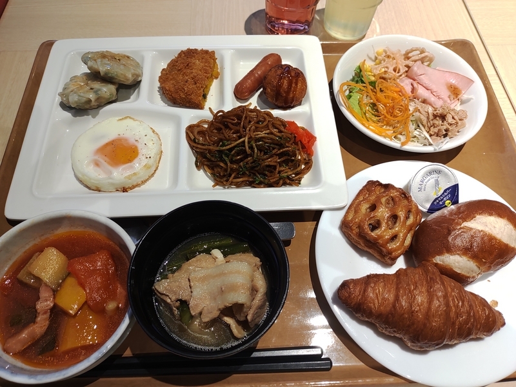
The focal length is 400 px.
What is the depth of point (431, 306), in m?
0.283
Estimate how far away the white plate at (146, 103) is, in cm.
40.6
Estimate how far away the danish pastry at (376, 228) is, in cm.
34.4
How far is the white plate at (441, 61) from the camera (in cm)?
42.2
